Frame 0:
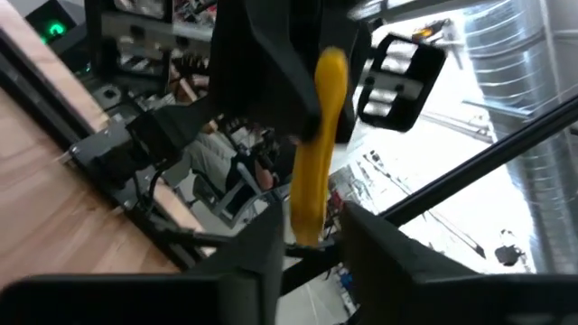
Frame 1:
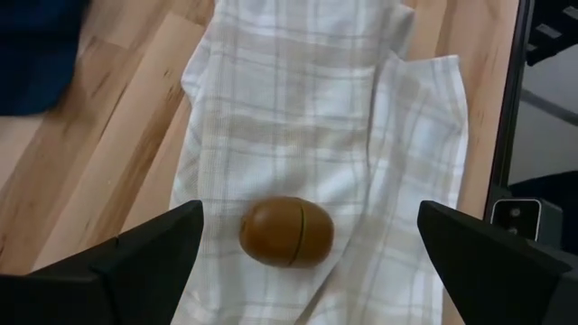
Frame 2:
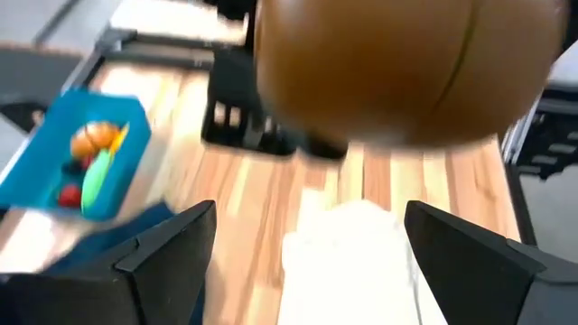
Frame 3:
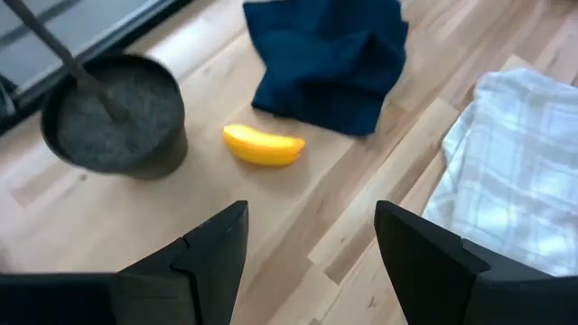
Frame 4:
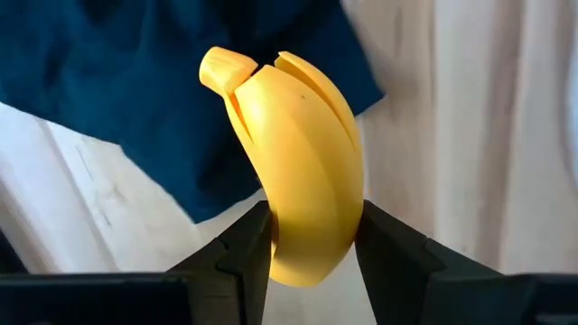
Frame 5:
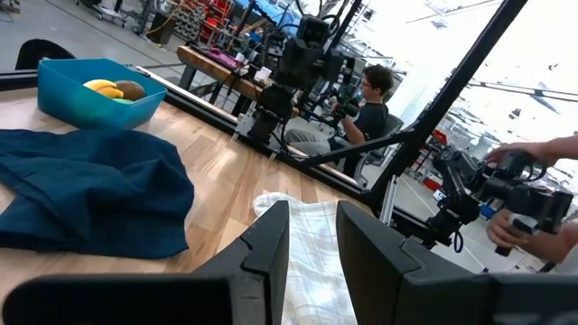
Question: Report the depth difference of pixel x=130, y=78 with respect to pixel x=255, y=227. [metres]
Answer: Roughly 0.48 m farther from the camera.

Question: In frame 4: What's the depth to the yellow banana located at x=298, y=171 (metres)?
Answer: It's roughly 0.08 m from the lens.

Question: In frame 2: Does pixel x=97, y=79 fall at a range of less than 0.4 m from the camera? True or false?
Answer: false

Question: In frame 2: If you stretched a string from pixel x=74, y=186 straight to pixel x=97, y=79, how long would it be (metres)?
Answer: 0.23 m

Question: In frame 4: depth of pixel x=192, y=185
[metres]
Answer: Roughly 0.16 m.

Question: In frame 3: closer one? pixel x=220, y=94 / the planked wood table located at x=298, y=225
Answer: The planked wood table located at x=298, y=225 is nearer.

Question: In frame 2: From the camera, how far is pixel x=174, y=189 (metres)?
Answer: About 0.44 m from the camera.

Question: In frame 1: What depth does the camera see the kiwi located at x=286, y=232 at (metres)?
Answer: The camera is 0.19 m from the kiwi located at x=286, y=232.

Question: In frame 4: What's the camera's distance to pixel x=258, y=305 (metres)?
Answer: 0.08 m.

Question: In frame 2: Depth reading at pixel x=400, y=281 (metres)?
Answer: Close to 0.36 m.

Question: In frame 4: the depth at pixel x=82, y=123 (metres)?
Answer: It's about 0.20 m away.

